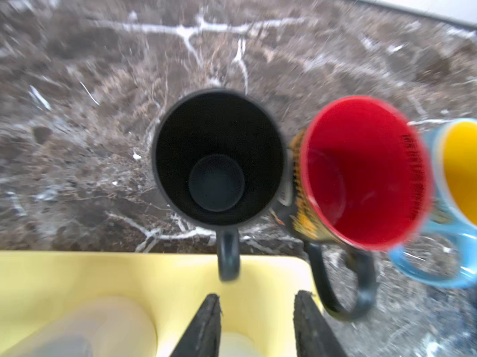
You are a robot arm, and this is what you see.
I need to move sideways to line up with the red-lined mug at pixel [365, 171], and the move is 4 in to the right.
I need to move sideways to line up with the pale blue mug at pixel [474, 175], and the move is 8 in to the right.
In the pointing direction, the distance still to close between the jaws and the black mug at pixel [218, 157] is 6 in.
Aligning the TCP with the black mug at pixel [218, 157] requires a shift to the left.
